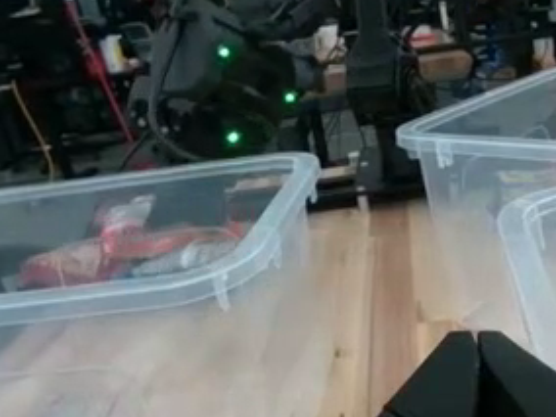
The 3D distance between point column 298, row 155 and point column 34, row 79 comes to four hundred sixty centimetres.
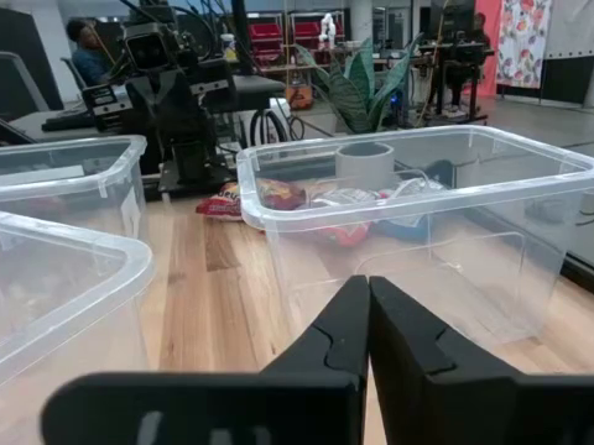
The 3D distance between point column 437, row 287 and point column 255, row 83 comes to one hundred three centimetres.
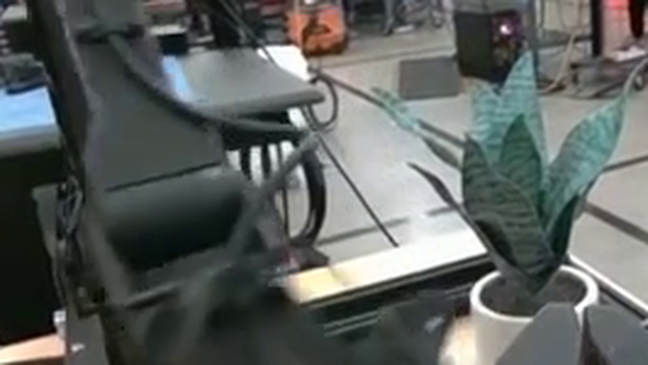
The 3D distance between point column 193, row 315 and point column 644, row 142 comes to three hundred ninety-four centimetres.
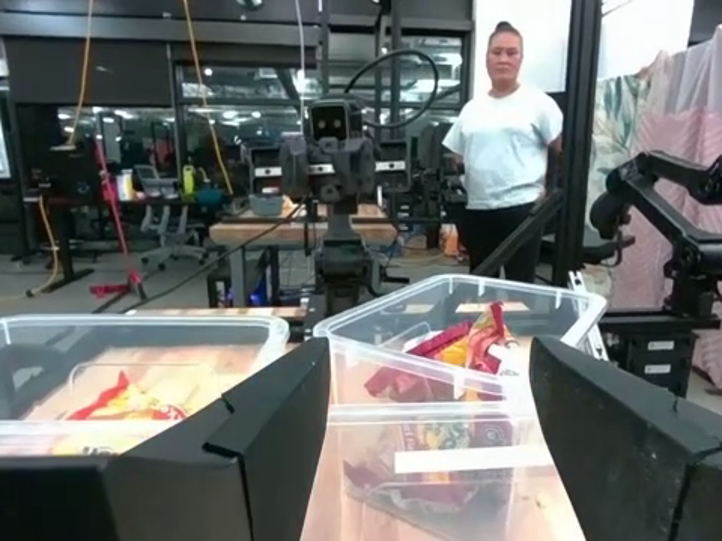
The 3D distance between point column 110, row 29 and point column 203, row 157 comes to one hundred twenty-eight centimetres.
